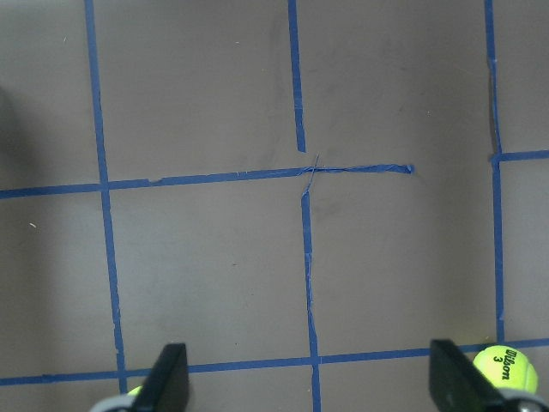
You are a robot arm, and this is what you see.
Question: More than 1 meter between the camera and the spot at <123, 256>?
Answer: nope

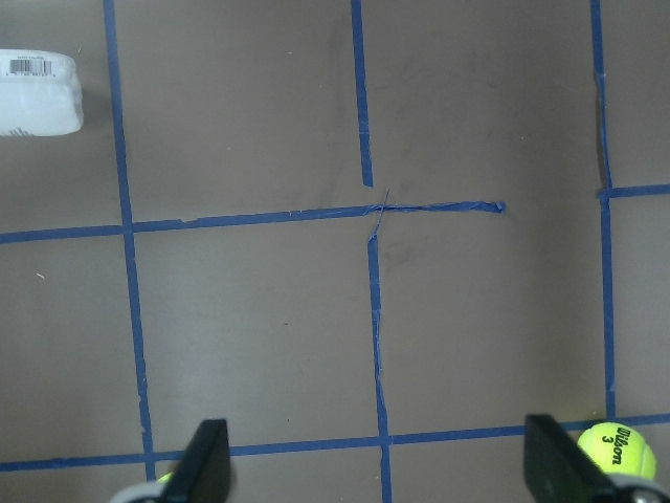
Question: More than 1.2 meters between the camera and the spot at <562, 121>?
Answer: nope

